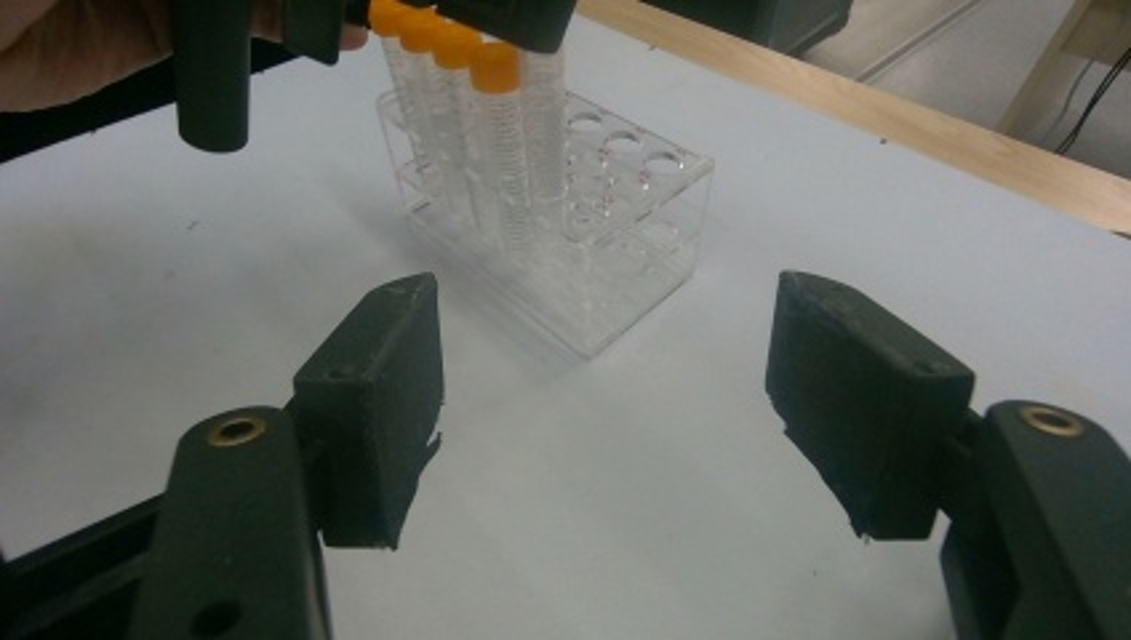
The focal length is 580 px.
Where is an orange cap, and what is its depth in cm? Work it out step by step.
Location: (497, 57)
Edge pixels: (470, 68), (518, 68)
Size in pixels = 518 - 470 = 48 px
True size ≈ 1.9 cm
Depth = focal length × true size / size in pixels = 580 × 1.9 / 48 = 23.0 cm
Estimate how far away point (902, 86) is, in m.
1.797
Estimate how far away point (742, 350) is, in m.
0.277
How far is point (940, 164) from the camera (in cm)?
37.0
